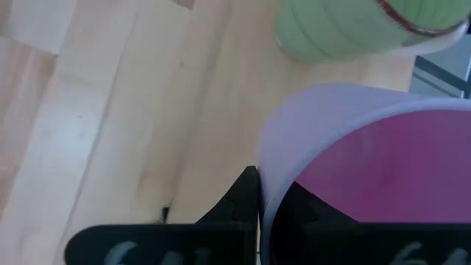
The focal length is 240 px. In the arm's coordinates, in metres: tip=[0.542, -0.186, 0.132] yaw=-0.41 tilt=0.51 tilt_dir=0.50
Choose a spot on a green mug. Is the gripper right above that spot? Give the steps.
Green mug: at (346, 29)
Where the gripper would land: (218, 164)
Offset right in the picture ≈ 0.051 m
Offset up in the picture ≈ 0.077 m
Picture right, in the arm's axes = (cos(yaw), sin(yaw)) = (cos(-0.41), sin(-0.41)) = (0.917, -0.399)
Picture up, in the arm's axes = (-sin(yaw), cos(yaw)) = (0.399, 0.917)
Move = offset right × picture right + offset up × picture up = 0.051 × (0.917, -0.399) + 0.077 × (0.399, 0.917) = (0.077, 0.050) m
New position = tip + move = (0.542, -0.186) + (0.077, 0.050) = (0.619, -0.136) m
Distance to move = √(0.077² + 0.050²) = 0.092 m
Lined up (within 0.02 m)? 0.092 ≥ 0.02, so no
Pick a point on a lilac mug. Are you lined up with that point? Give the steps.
Lilac mug: at (323, 126)
Where the gripper would land: (218, 164)
Offset right in the picture ≈ 0.004 m
Offset up in the picture ≈ 0.020 m
Picture right, in the arm's axes = (cos(yaw), sin(yaw)) = (cos(-0.41), sin(-0.41)) = (0.917, -0.399)
Picture up, in the arm's axes = (-sin(yaw), cos(yaw)) = (0.399, 0.917)
Move = offset right × picture right + offset up × picture up = 0.004 × (0.917, -0.399) + 0.020 × (0.399, 0.917) = (0.012, 0.017) m
New position = tip + move = (0.542, -0.186) + (0.012, 0.017) = (0.554, -0.169) m
Distance to move = √(0.012² + 0.017²) = 0.021 m
Lined up (within 0.02 m)? 0.021 ≥ 0.02, so no
